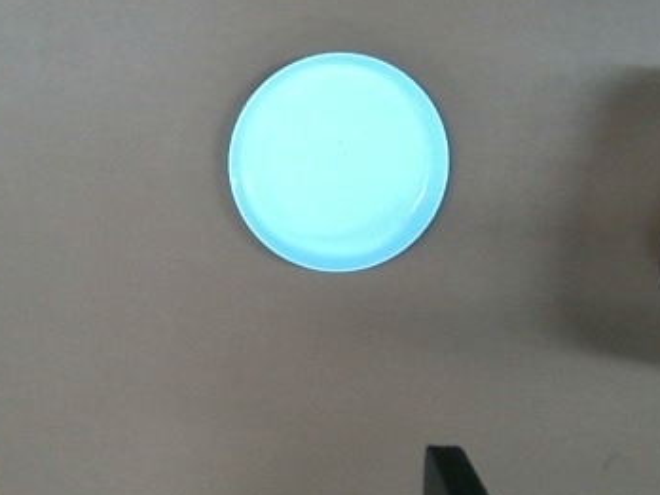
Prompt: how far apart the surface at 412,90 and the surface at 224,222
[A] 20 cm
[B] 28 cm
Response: [A]

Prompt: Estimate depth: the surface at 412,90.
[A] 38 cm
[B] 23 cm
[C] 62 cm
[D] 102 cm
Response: [C]

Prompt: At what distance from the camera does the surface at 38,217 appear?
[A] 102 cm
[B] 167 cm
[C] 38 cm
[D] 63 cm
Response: [D]

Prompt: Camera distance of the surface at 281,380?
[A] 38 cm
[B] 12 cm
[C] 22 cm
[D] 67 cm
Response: [D]

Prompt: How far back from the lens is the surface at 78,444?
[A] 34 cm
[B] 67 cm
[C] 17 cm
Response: [B]

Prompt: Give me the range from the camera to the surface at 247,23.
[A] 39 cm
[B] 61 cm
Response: [B]

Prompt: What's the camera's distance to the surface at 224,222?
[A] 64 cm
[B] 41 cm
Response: [A]

